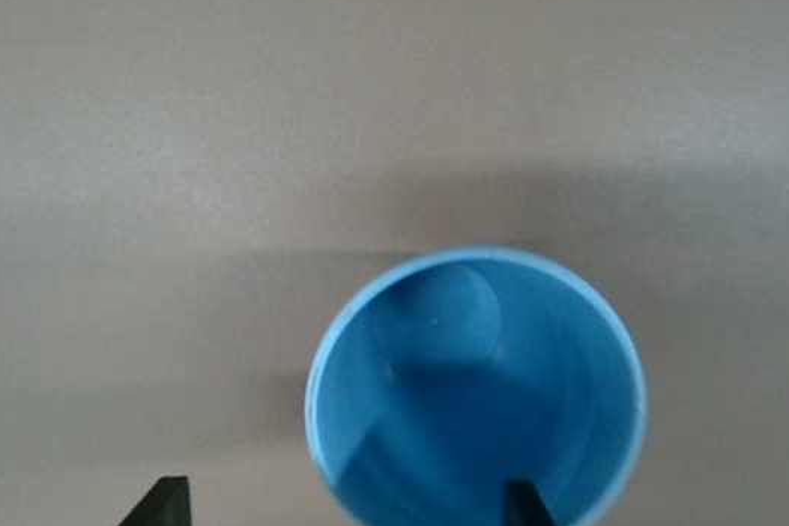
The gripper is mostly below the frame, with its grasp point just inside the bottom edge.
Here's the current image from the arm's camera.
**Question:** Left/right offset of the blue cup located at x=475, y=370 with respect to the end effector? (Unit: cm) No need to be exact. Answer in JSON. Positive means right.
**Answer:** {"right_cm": 5}

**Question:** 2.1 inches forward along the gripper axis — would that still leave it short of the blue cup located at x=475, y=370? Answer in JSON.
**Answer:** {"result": true}

